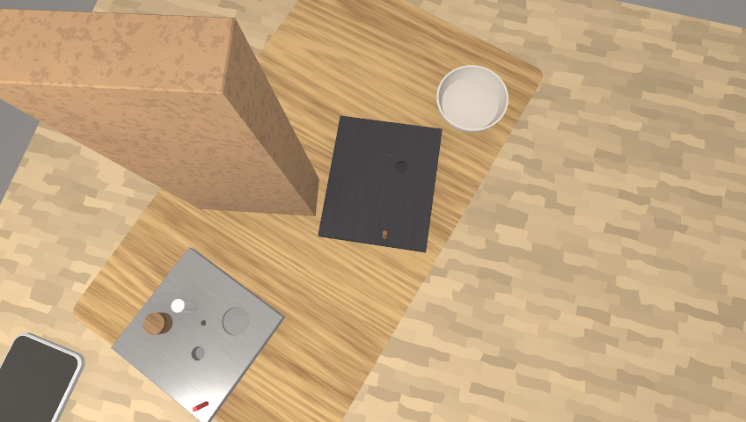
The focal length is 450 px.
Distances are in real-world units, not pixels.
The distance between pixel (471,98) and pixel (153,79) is 12.6 inches.
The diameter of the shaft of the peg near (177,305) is 0.4 inches.
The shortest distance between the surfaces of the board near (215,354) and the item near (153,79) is 1.5 inches.
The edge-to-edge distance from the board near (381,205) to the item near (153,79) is 0.3 inches.
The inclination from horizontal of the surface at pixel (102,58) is 0 deg.
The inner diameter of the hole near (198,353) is 0.5 inches.
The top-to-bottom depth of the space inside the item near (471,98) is 0.5 inches.
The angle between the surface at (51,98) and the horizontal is 90 deg.
